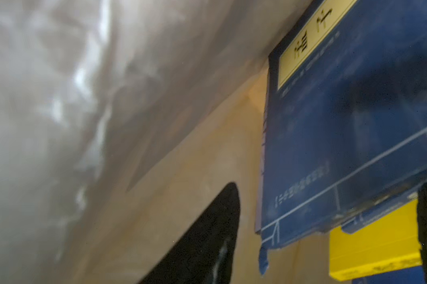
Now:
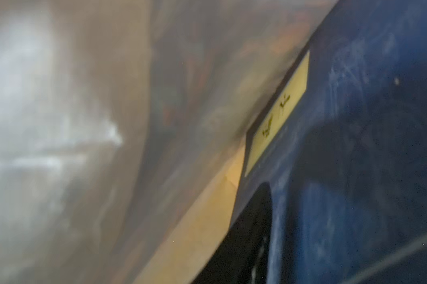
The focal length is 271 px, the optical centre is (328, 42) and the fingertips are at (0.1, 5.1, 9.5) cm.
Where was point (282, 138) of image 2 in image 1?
[334, 42]
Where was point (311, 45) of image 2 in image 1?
out of view
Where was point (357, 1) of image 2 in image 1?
out of view
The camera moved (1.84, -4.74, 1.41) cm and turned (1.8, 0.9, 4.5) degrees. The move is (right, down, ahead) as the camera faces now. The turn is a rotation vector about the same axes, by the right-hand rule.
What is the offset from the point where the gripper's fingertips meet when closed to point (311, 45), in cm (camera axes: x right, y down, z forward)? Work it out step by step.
In image 1: out of view, so can't triangulate
Depth by eye ~ 15.9 cm
Right of the camera = (x - centre x) * depth / focal length = (311 - 328) * 15.9 / 271 = -1.0 cm
Down from the camera = (y - centre y) * depth / focal length = (45 - 42) * 15.9 / 271 = 0.2 cm
Offset = (right, down, depth) - fingertips = (-1.0, 0.2, 15.9) - (0.1, 5.1, 9.5) = (-1.1, -4.9, 6.4) cm
Would the fingertips close on that exact spot? no
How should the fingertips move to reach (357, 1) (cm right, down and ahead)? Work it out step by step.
In image 1: out of view, so can't triangulate
Depth by eye ~ 12.6 cm
Right of the camera = (x - centre x) * depth / focal length = (357 - 328) * 12.6 / 271 = 1.3 cm
Down from the camera = (y - centre y) * depth / focal length = (1 - 42) * 12.6 / 271 = -1.9 cm
Offset = (right, down, depth) - fingertips = (1.3, -1.9, 12.6) - (0.1, 5.1, 9.5) = (1.2, -7.0, 3.1) cm
Would the fingertips close on that exact spot? no
